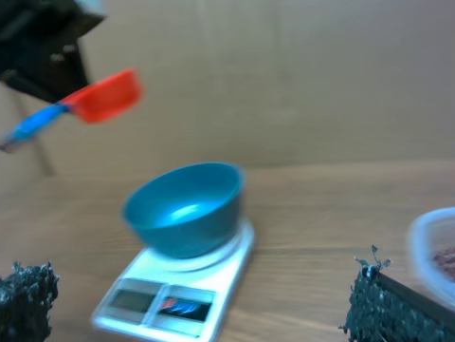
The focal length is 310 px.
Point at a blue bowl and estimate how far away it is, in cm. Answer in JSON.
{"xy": [182, 209], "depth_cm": 48.0}
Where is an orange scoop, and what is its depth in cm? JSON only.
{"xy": [106, 98], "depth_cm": 25.2}
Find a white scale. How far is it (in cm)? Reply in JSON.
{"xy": [163, 304], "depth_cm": 34.7}
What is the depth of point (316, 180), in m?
0.558
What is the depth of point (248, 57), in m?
0.590
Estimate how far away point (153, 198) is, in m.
0.469
